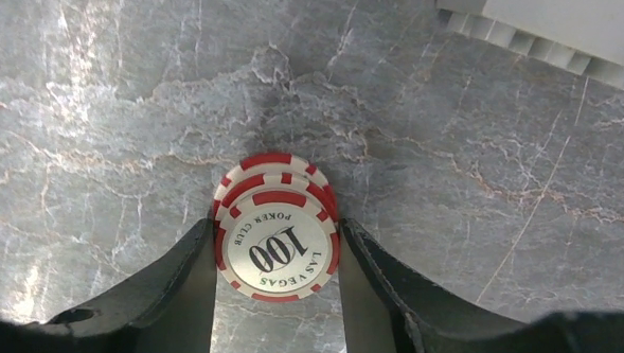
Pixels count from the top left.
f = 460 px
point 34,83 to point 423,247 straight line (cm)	13.5
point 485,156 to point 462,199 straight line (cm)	1.6
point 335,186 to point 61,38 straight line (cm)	9.2
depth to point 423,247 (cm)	16.2
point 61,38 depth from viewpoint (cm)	12.4
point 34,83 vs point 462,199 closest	point 34,83
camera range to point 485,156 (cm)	15.0
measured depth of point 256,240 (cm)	14.1
